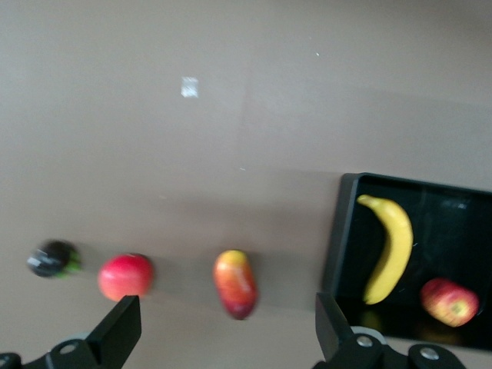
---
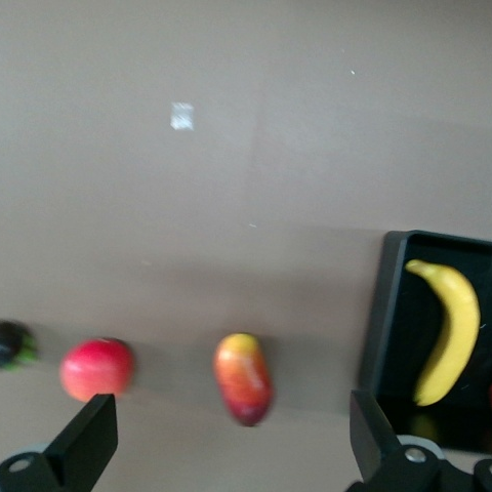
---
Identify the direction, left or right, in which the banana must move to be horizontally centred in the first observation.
left
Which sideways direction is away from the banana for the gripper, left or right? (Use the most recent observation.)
left
